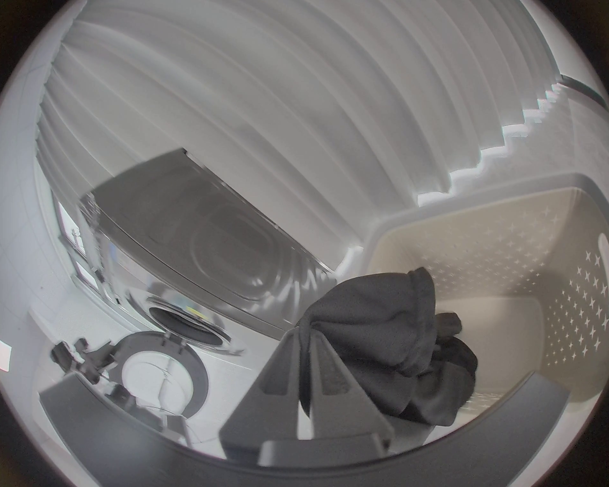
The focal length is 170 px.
[INFO] point x=235, y=104 depth estimate: 0.391 metres
[INFO] viewer distance to point x=399, y=200: 0.586 metres
[INFO] point x=255, y=284 camera distance: 0.417 metres
[INFO] depth reading for point x=266, y=261: 0.491 metres
